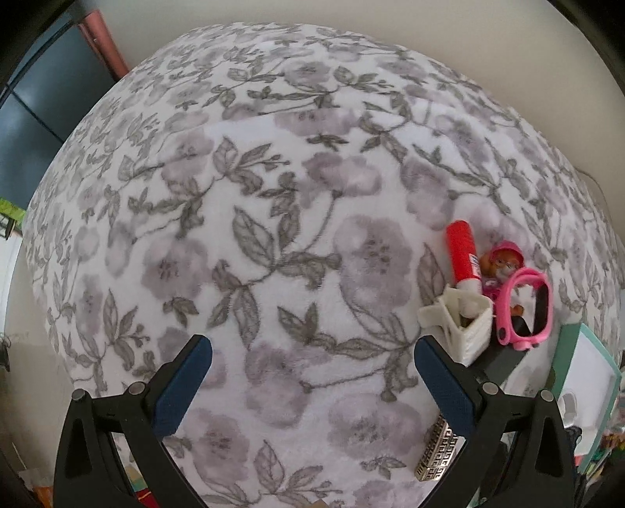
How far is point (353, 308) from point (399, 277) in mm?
42

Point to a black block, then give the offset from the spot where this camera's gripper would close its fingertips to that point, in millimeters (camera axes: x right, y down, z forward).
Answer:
(504, 358), offset (131, 26, -16)

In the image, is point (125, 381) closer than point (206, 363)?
No

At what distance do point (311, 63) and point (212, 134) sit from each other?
17.5cm

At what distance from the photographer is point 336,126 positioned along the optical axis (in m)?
0.196

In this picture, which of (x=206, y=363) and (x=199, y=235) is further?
(x=199, y=235)

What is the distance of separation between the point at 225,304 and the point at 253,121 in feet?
0.551

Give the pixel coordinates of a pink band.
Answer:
[525, 309]

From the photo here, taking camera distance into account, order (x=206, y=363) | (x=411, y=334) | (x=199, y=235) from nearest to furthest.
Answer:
(x=206, y=363) → (x=411, y=334) → (x=199, y=235)

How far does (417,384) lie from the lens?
0.489ft

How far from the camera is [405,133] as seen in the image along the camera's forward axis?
19.2cm

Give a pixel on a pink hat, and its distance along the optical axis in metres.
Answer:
(506, 247), 0.135 metres

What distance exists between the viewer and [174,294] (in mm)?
170

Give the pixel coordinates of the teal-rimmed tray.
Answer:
(568,352)

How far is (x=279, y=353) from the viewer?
0.159 metres

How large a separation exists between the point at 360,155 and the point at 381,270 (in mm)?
103

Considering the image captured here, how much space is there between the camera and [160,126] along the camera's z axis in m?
0.221

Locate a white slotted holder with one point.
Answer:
(463, 328)

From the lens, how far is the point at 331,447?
14.1 centimetres

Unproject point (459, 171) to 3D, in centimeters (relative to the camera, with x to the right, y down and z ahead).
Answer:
(14.2, -9.3, 18.5)

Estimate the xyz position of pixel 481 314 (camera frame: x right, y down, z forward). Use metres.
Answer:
(0.097, 0.026, 0.110)

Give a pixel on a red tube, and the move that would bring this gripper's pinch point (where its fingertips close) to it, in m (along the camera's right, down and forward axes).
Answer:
[463,256], offset (0.107, -0.043, 0.014)

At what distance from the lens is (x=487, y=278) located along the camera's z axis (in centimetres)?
14.8
